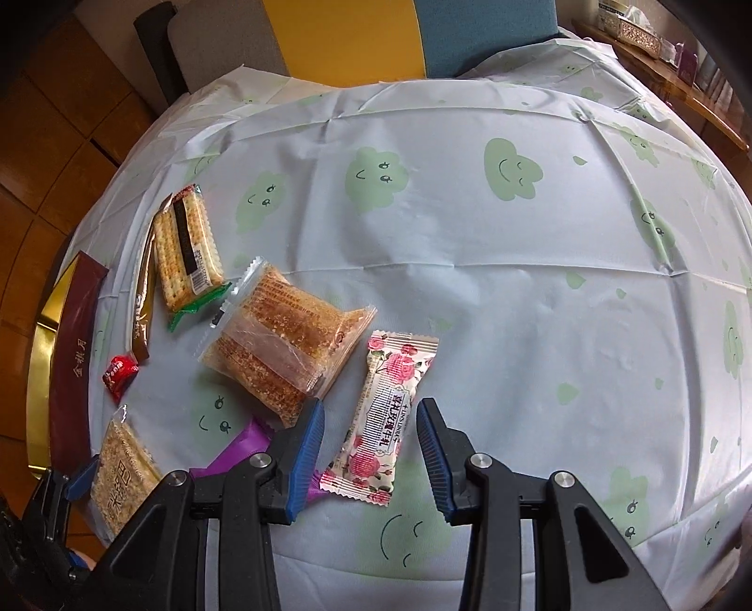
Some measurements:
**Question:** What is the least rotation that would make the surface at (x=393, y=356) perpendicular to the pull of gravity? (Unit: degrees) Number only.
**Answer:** 28

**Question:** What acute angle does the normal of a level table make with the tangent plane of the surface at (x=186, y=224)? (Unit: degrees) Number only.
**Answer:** 76

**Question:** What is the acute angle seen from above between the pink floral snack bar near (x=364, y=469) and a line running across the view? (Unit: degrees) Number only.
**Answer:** 73

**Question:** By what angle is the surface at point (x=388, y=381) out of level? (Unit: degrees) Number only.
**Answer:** 8

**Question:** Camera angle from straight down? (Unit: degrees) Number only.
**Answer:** 25

